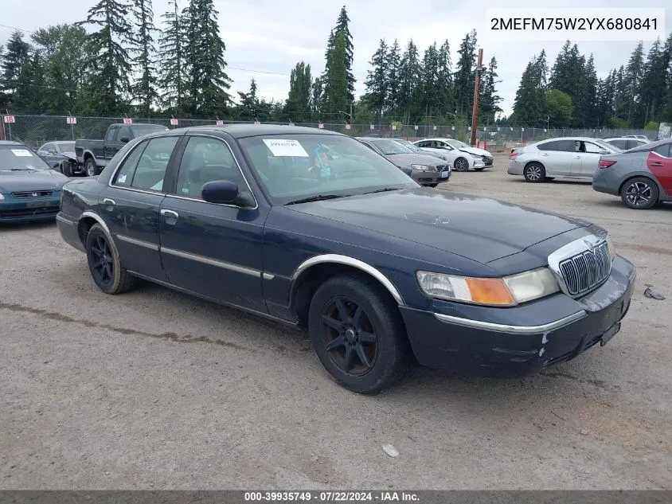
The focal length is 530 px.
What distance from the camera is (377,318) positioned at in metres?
3.03

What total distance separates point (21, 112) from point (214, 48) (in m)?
25.5

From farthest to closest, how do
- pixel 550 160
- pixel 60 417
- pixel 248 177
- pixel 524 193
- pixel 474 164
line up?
pixel 474 164, pixel 550 160, pixel 524 193, pixel 248 177, pixel 60 417

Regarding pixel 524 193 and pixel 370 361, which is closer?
pixel 370 361

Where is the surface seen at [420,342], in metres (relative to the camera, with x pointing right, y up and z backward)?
(0.46, -0.49, -2.91)

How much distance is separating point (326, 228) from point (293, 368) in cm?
108

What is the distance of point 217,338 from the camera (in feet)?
14.0

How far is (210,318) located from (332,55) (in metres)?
76.1

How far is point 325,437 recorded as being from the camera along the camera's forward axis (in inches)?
114

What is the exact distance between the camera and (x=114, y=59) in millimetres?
48983

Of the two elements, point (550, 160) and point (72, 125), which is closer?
point (550, 160)

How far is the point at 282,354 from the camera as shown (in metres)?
3.96

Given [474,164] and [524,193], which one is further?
[474,164]

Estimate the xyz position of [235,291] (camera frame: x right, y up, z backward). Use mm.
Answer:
(-731, -283, -3876)

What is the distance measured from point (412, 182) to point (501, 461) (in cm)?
243

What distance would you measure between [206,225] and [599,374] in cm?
293

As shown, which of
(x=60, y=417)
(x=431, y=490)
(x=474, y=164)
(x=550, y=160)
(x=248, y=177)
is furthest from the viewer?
(x=474, y=164)

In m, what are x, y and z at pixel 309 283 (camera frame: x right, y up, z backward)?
(-0.17, -0.20, -3.50)

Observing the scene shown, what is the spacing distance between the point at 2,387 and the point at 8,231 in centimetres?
644

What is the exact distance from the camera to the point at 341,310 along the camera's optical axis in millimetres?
3266

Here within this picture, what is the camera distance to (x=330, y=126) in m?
33.4

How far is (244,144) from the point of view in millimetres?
4003

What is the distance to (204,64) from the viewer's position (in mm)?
52989
